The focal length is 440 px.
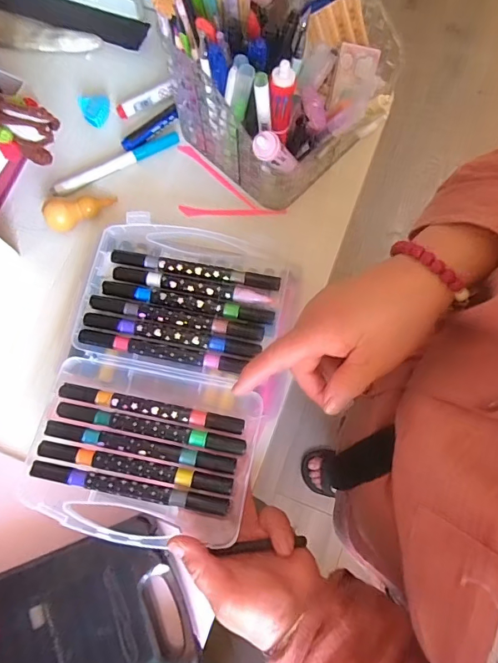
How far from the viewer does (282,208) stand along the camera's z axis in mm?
434

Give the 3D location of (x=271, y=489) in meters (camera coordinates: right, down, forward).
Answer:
(0.053, 0.376, 1.042)

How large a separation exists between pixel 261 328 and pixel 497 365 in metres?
0.18

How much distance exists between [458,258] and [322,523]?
0.93 m

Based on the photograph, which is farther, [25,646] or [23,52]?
[23,52]

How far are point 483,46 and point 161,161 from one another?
5.248ft

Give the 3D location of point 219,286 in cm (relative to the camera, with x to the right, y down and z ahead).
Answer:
(-2.5, -3.8, 36.6)

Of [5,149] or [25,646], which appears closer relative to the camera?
[25,646]

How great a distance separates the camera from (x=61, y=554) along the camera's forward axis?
331 millimetres

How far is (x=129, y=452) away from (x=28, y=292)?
0.20 m

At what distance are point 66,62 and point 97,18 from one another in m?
0.06

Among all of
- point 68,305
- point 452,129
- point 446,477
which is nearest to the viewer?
point 446,477

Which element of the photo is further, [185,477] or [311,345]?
[185,477]

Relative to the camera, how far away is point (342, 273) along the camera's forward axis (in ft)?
3.79

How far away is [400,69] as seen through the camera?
1440mm

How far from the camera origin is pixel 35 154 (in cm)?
37.5

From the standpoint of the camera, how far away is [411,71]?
144.6 cm

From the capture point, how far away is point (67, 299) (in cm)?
43.2

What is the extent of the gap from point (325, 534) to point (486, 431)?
36.34 inches

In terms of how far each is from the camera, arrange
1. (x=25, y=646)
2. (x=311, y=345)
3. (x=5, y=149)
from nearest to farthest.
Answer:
1. (x=311, y=345)
2. (x=25, y=646)
3. (x=5, y=149)

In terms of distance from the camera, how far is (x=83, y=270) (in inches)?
17.20

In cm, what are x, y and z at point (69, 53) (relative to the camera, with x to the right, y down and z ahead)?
(-19.9, -30.8, 48.5)

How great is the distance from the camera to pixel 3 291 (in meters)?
0.42
